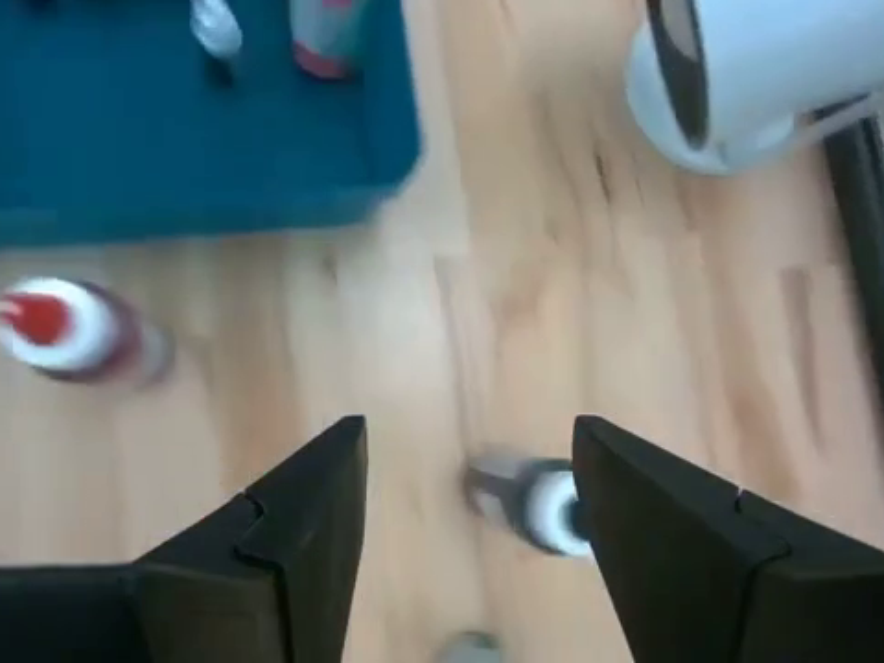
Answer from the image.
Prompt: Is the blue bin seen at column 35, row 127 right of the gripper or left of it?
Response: Left

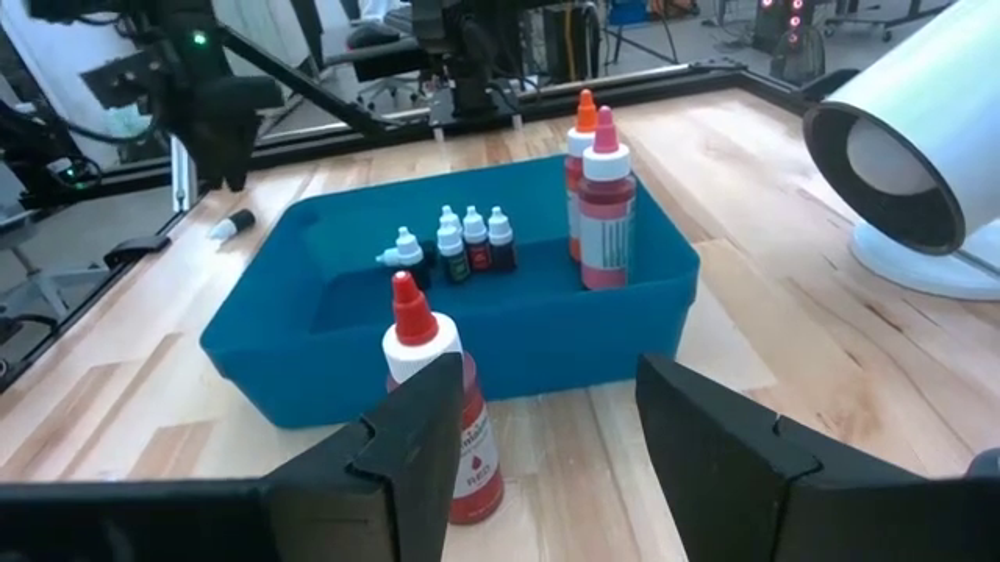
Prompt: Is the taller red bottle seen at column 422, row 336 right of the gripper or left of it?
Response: Left

